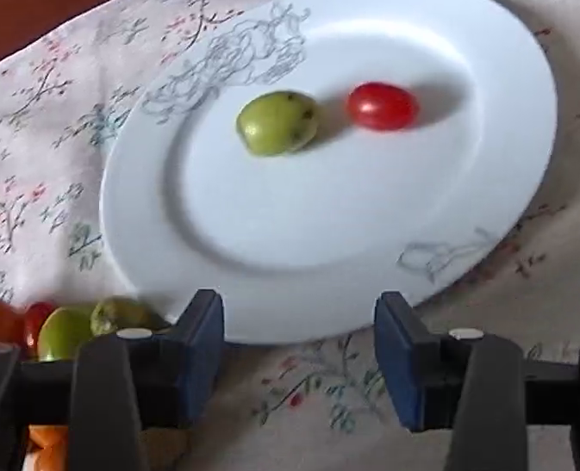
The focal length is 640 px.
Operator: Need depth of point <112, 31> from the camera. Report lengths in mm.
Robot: About 393 mm
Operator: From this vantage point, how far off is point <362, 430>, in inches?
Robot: About 8.0 in
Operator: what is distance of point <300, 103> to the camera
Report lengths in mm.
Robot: About 266 mm
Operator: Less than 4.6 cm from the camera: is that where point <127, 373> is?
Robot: No
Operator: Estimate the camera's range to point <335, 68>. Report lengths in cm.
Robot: About 30.2 cm
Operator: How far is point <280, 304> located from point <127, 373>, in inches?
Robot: About 5.6 in
